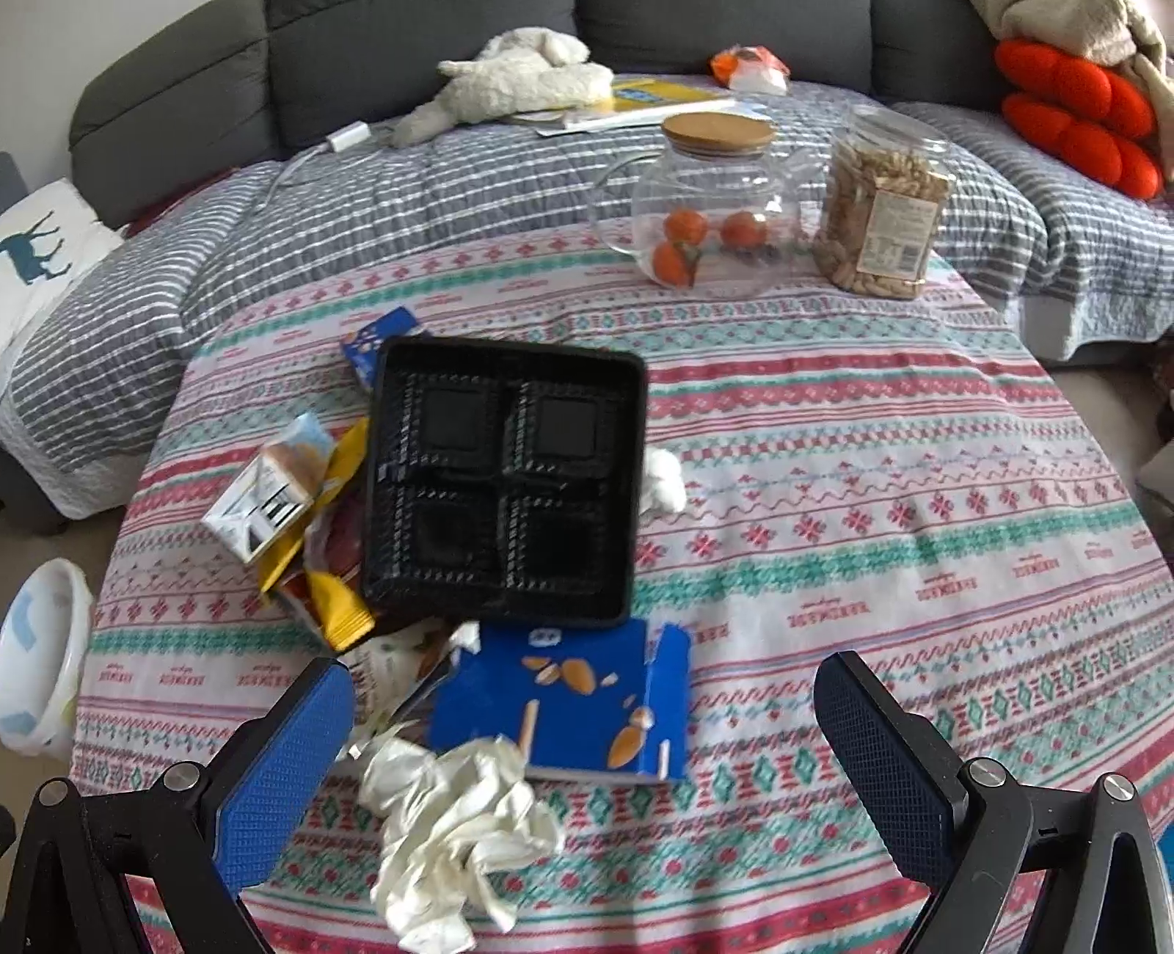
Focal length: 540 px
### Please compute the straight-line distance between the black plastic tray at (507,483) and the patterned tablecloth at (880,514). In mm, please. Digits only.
199

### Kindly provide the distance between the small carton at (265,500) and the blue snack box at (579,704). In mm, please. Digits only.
162

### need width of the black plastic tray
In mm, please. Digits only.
116

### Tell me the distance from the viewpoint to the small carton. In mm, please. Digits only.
207

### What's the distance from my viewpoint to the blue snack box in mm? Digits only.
201

